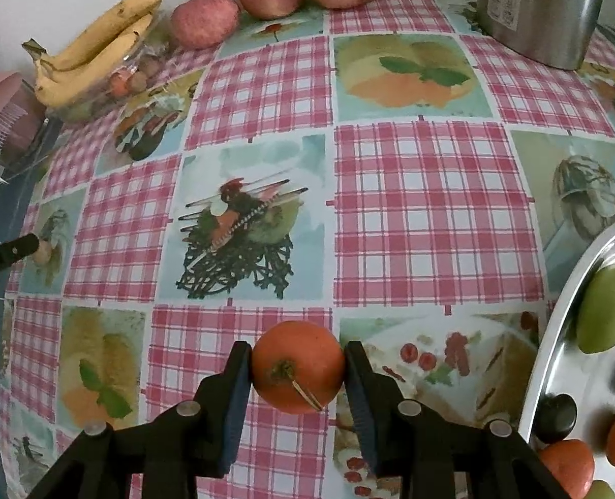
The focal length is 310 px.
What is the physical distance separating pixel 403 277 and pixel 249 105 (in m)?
0.18

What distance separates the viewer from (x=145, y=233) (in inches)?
8.58

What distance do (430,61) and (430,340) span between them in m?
0.22

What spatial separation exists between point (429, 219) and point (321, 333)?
10.0 centimetres

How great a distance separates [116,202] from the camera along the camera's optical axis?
241 millimetres

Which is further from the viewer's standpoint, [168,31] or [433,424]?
[168,31]

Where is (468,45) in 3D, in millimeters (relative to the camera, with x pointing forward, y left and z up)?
(211, -147, 188)

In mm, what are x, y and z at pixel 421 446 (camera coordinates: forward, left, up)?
(61, -28, -47)

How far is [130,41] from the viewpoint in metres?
0.26

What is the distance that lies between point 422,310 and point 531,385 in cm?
7.0

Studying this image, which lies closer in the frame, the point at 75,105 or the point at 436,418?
the point at 436,418

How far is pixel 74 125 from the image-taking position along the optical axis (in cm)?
33.5

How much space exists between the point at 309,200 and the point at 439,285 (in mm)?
92

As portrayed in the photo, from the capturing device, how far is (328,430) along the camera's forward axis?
0.14 m

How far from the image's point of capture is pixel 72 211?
25.9cm

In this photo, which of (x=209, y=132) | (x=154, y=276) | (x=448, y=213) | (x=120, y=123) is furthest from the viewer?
(x=120, y=123)

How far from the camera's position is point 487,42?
0.690ft

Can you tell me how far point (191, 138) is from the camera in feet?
0.79

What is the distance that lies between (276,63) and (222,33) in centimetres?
10.5

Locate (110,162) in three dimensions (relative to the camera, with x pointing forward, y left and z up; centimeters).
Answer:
(26.3, 19.9, 9.2)

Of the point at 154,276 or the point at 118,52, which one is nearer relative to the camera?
the point at 154,276

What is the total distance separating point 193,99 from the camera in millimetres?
259

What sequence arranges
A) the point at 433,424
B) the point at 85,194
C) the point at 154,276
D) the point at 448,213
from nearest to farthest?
1. the point at 433,424
2. the point at 448,213
3. the point at 154,276
4. the point at 85,194
